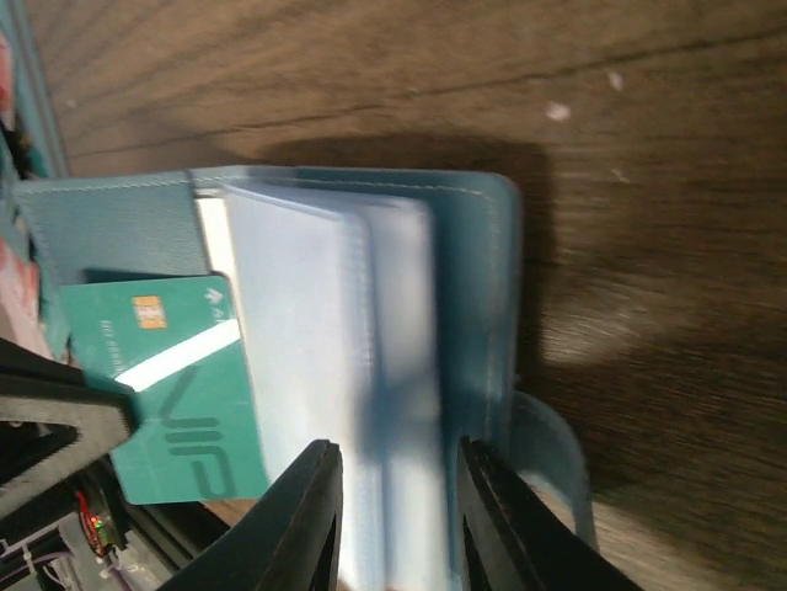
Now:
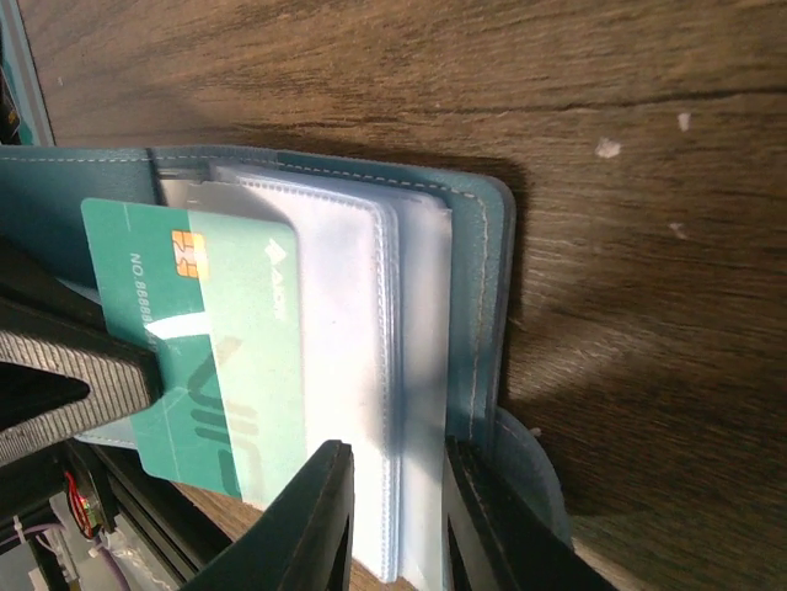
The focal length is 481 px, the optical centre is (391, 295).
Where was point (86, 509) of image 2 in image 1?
[98, 527]
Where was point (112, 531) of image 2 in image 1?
[124, 548]
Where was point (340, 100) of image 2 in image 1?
[329, 93]
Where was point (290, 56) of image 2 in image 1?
[284, 58]
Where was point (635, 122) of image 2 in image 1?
[577, 86]
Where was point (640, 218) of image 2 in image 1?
[588, 168]
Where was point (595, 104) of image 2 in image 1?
[544, 74]
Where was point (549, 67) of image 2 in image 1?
[504, 46]
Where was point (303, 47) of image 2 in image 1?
[295, 50]
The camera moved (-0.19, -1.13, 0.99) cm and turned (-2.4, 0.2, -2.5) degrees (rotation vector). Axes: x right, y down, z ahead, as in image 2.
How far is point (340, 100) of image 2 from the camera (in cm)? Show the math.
In image 1: (329, 93)
Lens distortion: small
Corrected for the turn = (329, 93) rotated by (2.4, -0.2, 2.5) degrees = (336, 66)
Parallax in y = 66 - 100 = -34 px
Pixels from centre = 66 - 295 = -229 px
Depth = (focal length * move down - pixels from centre * move ahead) / parallax = (481 * (-1.13) - (-229) * 0.99) / (-34) = (-543.53 - (-226.71)) / (-34) = -316.82 / (-34) = 9.3 cm
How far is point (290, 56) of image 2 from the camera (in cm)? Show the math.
In image 1: (284, 58)
Lens distortion: small
Corrected for the turn = (284, 58) rotated by (2.4, -0.2, 2.5) degrees = (291, 28)
Parallax in y = 28 - 56 = -28 px
Pixels from centre = 28 - 295 = -267 px
Depth = (focal length * move down - pixels from centre * move ahead) / parallax = (481 * (-1.13) - (-267) * 0.99) / (-28) = (-543.53 - (-264.33)) / (-28) = -279.2 / (-28) = 10.0 cm
